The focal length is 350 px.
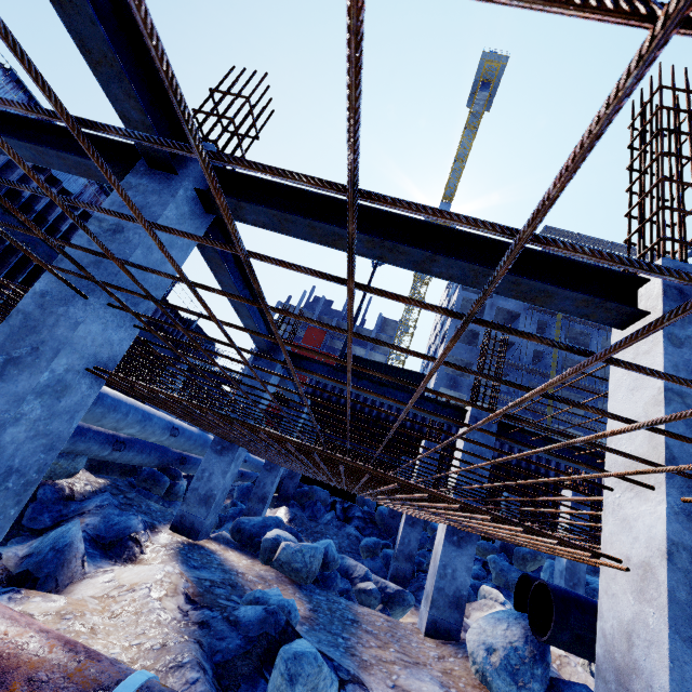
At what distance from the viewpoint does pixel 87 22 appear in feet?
7.74

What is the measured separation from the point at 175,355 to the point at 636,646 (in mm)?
13731

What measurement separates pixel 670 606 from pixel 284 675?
2.57m

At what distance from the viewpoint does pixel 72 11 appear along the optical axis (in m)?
2.33

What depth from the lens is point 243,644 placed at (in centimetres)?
346

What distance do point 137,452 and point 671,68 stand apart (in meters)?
11.5

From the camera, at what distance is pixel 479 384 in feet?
25.7

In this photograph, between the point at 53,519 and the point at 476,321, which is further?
the point at 53,519

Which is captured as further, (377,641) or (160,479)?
(160,479)

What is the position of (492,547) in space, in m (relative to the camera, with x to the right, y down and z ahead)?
(6.38, 8.78, 15.06)

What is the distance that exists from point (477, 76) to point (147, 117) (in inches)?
2252

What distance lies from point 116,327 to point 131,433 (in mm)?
4936

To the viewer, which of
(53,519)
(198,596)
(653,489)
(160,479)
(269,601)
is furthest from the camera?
(160,479)

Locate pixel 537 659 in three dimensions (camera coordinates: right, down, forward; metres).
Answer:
(2.48, 4.05, 4.48)

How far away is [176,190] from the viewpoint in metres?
3.36

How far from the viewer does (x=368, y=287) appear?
138cm

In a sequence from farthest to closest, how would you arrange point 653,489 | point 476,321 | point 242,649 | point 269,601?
point 269,601 > point 242,649 > point 653,489 > point 476,321

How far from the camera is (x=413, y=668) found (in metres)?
4.32

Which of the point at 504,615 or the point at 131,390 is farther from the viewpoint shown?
the point at 504,615

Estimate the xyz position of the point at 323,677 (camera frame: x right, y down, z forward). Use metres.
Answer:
(-0.17, 2.50, 2.61)

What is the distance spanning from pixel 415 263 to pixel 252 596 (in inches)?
172

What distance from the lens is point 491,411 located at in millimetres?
2109

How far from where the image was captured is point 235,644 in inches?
135
